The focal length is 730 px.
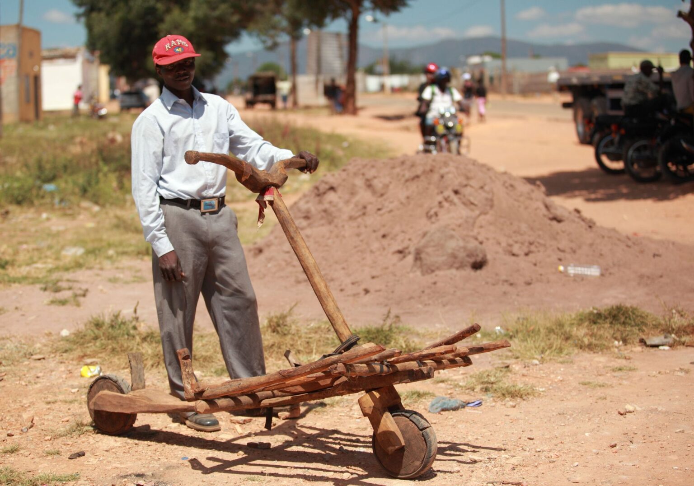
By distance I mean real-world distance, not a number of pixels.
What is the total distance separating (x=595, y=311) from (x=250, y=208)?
6.78m

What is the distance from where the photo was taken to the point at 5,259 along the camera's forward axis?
7.62 meters

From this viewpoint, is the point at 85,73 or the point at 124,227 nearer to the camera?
the point at 124,227

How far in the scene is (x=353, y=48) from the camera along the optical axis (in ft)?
96.1

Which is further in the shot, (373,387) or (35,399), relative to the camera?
(35,399)

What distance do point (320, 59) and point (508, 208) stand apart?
137 ft

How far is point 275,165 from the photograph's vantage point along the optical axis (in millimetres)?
3365

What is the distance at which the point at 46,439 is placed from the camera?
3.62 m

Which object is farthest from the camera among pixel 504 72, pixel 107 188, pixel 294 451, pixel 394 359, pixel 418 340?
pixel 504 72

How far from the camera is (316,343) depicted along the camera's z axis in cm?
507

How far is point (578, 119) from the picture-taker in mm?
16969

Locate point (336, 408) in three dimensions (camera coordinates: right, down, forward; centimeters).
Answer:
(-6, 94, 412)

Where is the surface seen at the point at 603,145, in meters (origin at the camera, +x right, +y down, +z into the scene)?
(4.27, -1.62, 12.09)

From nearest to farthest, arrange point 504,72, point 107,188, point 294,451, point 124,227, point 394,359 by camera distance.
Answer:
point 394,359, point 294,451, point 124,227, point 107,188, point 504,72

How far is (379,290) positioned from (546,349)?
73.7 inches

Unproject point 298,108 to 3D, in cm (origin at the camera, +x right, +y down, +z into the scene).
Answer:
(-265, -743, 4003)

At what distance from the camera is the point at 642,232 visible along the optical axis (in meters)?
8.45

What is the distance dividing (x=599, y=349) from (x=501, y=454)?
1767 mm

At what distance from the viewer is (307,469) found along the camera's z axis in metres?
3.28

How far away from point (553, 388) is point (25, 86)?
29931 millimetres

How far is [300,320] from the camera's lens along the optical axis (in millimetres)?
5707

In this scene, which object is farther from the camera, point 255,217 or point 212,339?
point 255,217

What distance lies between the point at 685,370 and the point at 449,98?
701 cm
